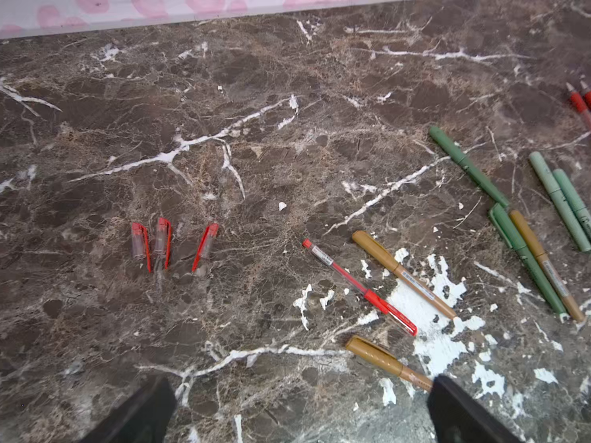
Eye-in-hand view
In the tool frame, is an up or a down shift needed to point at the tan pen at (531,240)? down
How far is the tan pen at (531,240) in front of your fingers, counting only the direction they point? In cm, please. 22.8cm
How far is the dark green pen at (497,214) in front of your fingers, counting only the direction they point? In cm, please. 24.9cm
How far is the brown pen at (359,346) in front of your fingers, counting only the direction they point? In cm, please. 13.0cm
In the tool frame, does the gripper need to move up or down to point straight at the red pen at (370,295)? down
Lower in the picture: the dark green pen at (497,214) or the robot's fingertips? the robot's fingertips
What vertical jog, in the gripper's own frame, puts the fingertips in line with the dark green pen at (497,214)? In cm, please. 3.8cm down
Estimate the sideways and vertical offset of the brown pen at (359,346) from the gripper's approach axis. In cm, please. 6.4cm to the right, 12.2cm down
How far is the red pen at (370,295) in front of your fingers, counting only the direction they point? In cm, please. 16.6cm
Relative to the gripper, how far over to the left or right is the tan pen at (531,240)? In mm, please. 293mm to the right
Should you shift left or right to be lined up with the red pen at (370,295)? right
